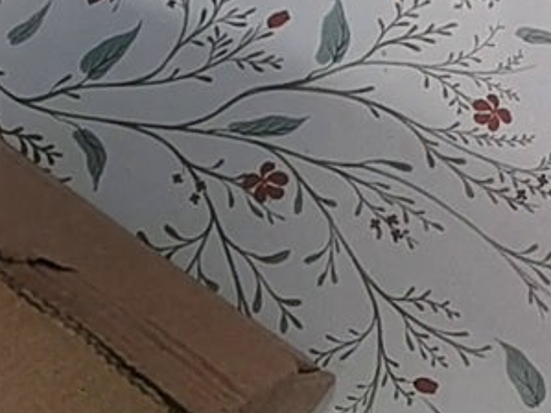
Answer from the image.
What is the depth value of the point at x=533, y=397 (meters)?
0.20 meters
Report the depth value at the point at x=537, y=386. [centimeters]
20 centimeters
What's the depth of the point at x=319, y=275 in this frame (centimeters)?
22 centimeters
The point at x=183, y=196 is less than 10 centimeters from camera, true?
No
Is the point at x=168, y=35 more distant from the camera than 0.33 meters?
No
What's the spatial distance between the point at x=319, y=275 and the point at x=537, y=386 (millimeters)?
88 millimeters
